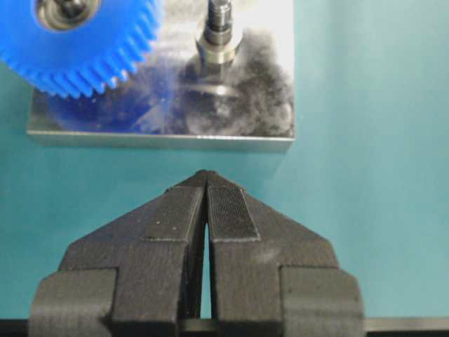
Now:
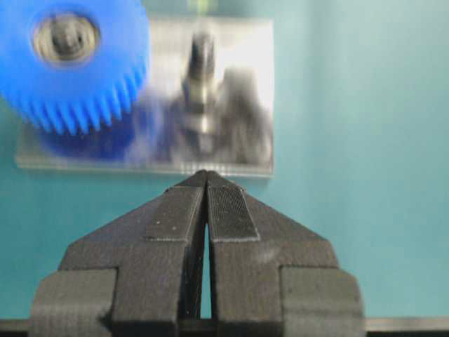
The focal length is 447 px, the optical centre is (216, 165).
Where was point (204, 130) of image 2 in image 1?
[221, 95]
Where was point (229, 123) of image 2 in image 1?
[247, 88]
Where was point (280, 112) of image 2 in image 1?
[300, 73]
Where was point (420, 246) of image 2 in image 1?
[445, 213]
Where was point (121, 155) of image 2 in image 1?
[133, 123]
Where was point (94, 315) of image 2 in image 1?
on the gripper
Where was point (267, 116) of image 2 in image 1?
[288, 81]
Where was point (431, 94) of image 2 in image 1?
out of view
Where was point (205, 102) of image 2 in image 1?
[221, 62]
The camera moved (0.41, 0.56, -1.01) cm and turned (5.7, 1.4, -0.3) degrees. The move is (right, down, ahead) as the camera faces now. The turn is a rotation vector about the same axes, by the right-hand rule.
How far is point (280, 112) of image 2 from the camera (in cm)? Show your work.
Same point in image 1: (300, 73)
Lens distortion: small
With the camera's turn undone = (300, 73) rotated by (-5.7, -1.4, 0.3) degrees = (288, 119)
Parallax in x = 288 - 280 = 8 px, too small to triangulate
Depth by eye ≈ 30.0 cm
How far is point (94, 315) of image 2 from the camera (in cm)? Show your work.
Same point in image 1: it moves with the camera, so can't triangulate
Depth by eye ≈ 7.1 cm
